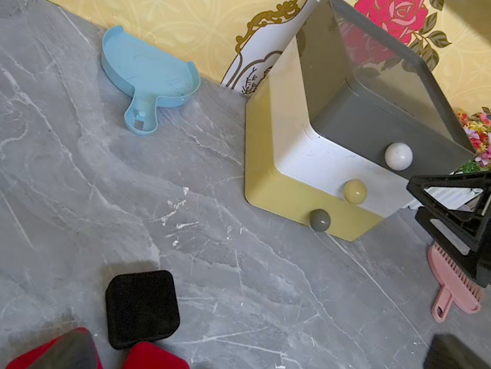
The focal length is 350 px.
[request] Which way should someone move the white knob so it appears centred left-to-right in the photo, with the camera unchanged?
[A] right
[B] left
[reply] B
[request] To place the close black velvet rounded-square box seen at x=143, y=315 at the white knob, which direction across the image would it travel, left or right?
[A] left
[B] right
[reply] B
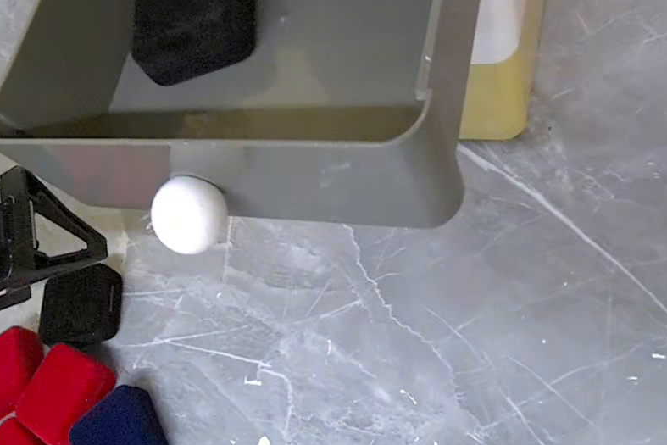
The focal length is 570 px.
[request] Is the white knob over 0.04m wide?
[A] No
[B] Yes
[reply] A
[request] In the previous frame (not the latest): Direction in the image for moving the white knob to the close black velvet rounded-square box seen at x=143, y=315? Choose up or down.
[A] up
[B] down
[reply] B
